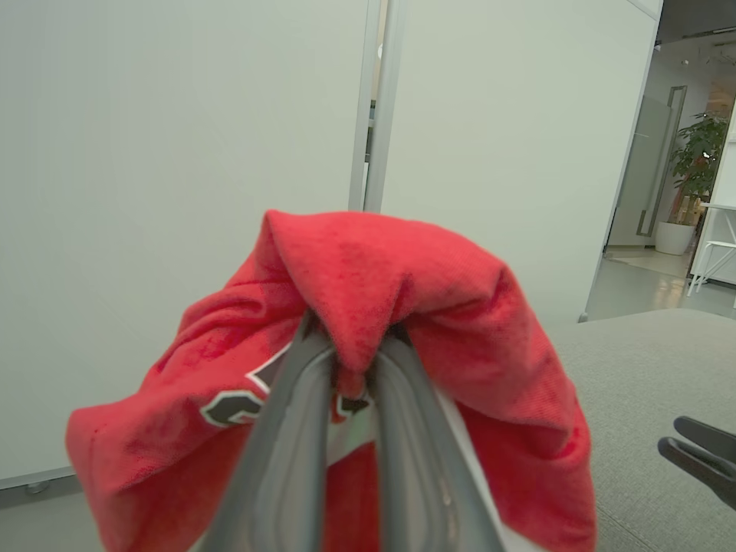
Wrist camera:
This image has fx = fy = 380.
Assess if the cloth at <386, 283> is at a larger distance from the camera than the spot at pixel <182, 218>. Answer: No.
Assess if the spot at pixel <129, 264> is at a larger distance from the camera than the spot at pixel <568, 158>. Answer: No.
Assess if the spot at pixel <72, 388> is at a larger distance from the camera than the spot at pixel <388, 96>. Answer: No.
